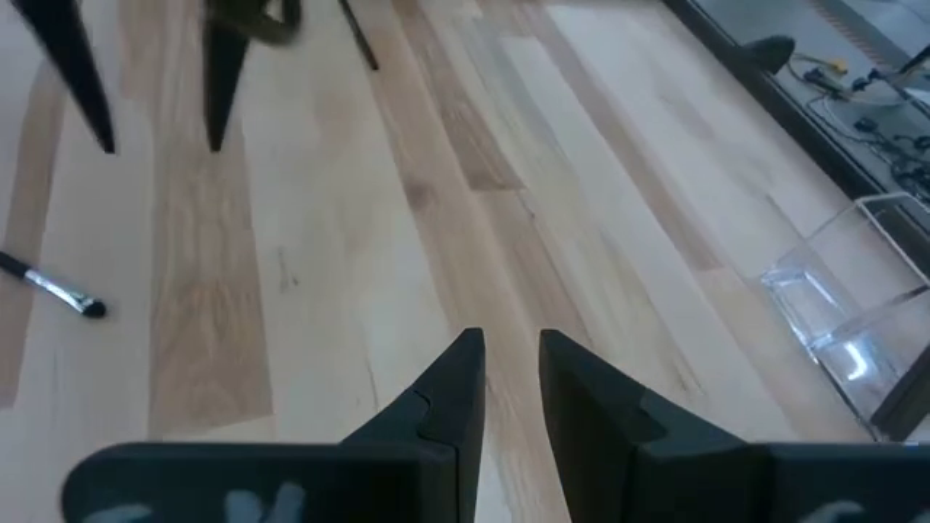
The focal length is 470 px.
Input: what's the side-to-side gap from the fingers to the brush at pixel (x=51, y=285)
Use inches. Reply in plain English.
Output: The lateral move that lines the hand up with the brush at pixel (x=51, y=285) is 7.5 in to the left.
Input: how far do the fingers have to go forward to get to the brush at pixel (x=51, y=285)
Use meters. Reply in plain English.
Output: The along-axis distance from the fingertips to the brush at pixel (x=51, y=285) works out to 0.090 m.
